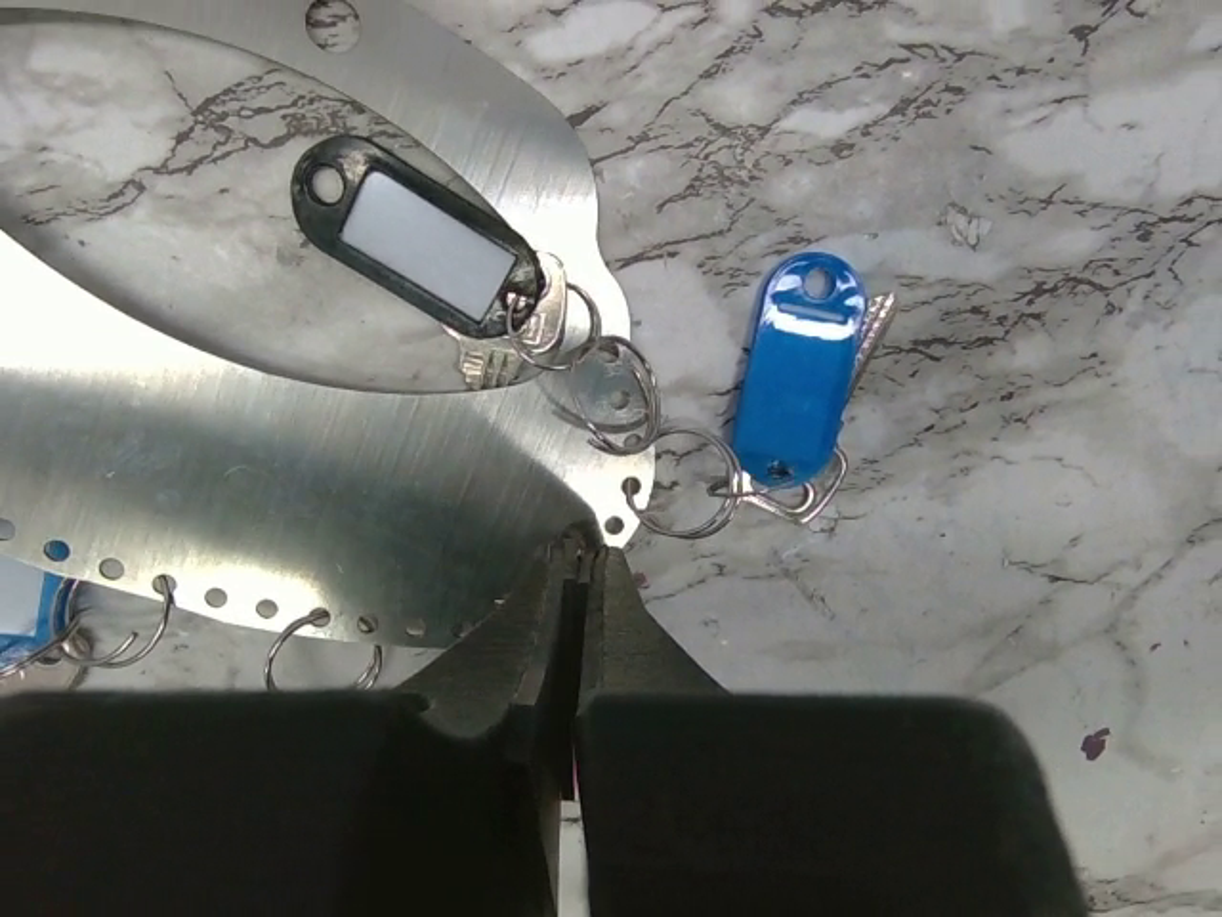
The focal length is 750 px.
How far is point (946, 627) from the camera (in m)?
0.181
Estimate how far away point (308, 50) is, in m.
0.130
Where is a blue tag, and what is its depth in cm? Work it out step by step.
Position in the image: (808, 335)
Endpoints: (779, 485), (821, 253)
Size in pixels = √((821 - 779)² + (485 - 253)²) = 236 px
Physical size ≈ 4.8 cm
Depth = focal length × physical size / size in pixels = 750 × 4.8 / 236 = 15.3 cm
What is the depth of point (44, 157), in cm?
12.9
